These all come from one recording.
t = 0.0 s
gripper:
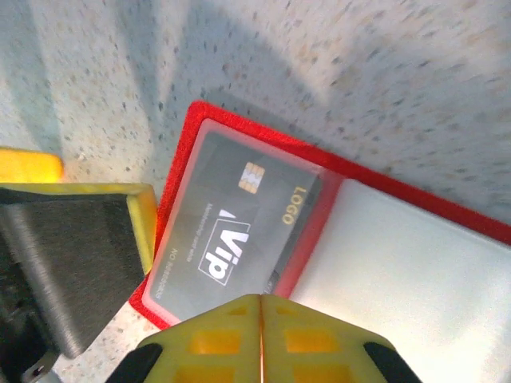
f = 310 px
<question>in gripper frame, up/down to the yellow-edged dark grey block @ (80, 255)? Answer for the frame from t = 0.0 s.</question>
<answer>1.1 cm up</answer>
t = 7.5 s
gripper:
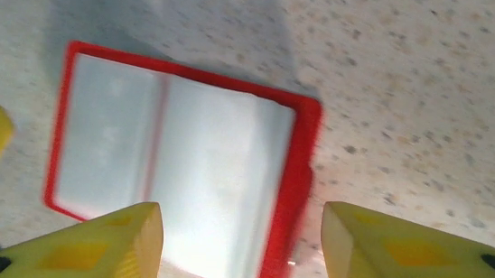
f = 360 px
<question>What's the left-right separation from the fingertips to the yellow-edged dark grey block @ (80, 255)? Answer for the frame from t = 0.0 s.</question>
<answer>5.8 cm left</answer>
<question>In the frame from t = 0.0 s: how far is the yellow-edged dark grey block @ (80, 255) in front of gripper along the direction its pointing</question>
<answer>approx. 1.2 cm</answer>
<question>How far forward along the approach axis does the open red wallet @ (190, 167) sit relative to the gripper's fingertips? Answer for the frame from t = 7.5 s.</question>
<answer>approx. 7.8 cm</answer>
